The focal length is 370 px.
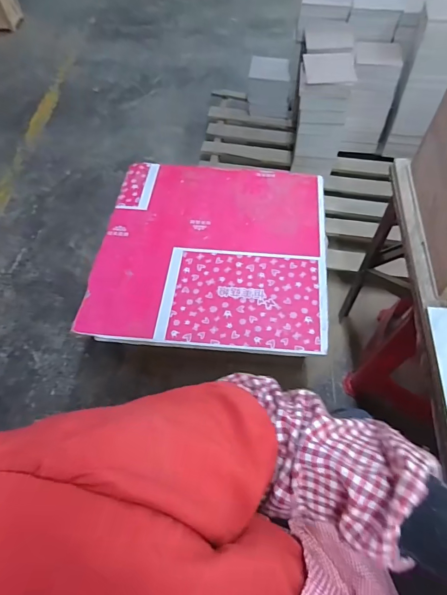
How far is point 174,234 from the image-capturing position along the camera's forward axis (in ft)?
3.484

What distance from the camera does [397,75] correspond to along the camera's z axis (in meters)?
1.374

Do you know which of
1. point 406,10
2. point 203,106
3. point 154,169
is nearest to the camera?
point 154,169

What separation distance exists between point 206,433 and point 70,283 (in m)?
1.474

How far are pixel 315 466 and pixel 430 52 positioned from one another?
162.2 cm

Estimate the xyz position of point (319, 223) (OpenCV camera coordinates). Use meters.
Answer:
(0.280, -0.216, 1.056)

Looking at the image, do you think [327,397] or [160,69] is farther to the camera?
[160,69]

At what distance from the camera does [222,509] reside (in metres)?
0.198

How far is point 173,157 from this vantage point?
79.06 inches

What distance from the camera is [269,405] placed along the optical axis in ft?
1.006

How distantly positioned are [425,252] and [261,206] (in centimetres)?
53.7

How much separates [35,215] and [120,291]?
3.351ft

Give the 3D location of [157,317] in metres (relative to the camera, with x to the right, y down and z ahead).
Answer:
(-0.161, 0.050, 0.922)

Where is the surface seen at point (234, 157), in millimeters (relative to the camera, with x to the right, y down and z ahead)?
(57, -670, 1762)

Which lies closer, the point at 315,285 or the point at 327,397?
the point at 315,285

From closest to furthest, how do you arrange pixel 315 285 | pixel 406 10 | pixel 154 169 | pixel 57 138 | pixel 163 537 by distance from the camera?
1. pixel 163 537
2. pixel 315 285
3. pixel 154 169
4. pixel 406 10
5. pixel 57 138

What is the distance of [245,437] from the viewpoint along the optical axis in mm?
255

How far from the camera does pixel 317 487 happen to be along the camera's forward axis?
0.276 metres

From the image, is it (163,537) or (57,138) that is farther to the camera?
(57,138)

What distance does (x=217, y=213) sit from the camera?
1.095 m

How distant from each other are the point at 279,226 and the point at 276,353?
0.393 meters

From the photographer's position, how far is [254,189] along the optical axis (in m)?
1.114

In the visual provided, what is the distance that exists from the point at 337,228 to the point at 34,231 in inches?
51.09
